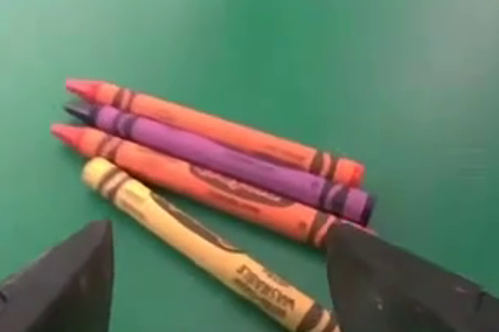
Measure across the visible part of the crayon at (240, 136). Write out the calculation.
Physical size ≈ 9.0 cm
Opposite edges: (69, 80), (362, 177)
Apparent size = √((362 - 69)² + (177 - 80)²) = 309 px
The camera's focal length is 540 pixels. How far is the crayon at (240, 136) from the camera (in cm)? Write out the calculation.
Distance from the camera = focal length · physical size / apparent size = 540 · 9.0 / 309 = 15.7 cm
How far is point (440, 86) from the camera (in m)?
0.171
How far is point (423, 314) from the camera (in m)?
0.072
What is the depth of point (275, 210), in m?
0.133
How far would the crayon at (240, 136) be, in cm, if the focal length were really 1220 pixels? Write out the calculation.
Distance from the camera = focal length · physical size / apparent size = 1220 · 9.0 / 309 = 35.5 cm
